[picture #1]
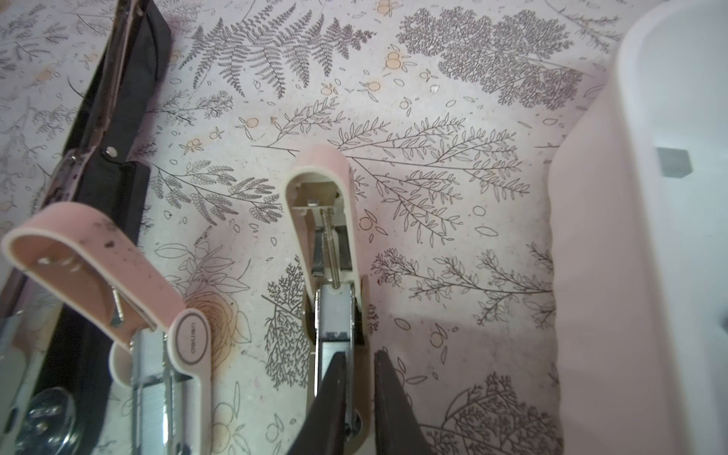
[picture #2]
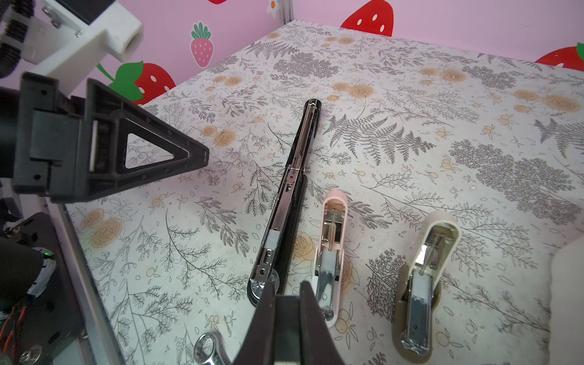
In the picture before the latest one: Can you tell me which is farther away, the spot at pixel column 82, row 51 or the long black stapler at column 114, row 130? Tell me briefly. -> That's the spot at pixel column 82, row 51.
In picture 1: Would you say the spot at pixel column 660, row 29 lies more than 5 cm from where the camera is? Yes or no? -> Yes.
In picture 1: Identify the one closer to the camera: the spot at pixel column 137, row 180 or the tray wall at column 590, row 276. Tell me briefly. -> That's the tray wall at column 590, row 276.
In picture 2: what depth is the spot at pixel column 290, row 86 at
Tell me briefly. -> The spot at pixel column 290, row 86 sits about 42.8 cm away.
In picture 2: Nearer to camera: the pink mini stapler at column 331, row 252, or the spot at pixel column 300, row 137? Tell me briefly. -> That's the pink mini stapler at column 331, row 252.
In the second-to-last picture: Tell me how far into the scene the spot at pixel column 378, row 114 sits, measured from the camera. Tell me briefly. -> Maybe 17.0 cm.
